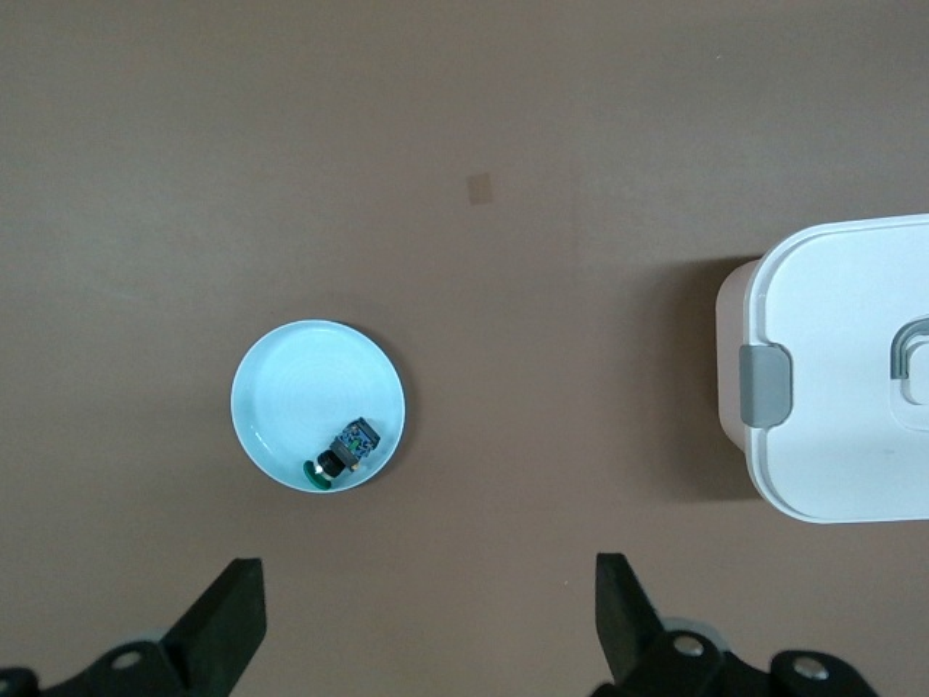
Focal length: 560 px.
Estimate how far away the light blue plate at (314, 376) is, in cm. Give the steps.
Actual span ≈ 18.5 cm
Edge pixels: (255, 344), (379, 468)
Apparent span = √((379 - 255)² + (468 - 344)²) = 175 px
Distance from the camera = focal length · actual span / apparent span = 560 · 18.5 / 175 = 59.2 cm
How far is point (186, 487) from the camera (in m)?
0.627
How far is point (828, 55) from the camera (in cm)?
54.3
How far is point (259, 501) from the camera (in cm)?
62.5
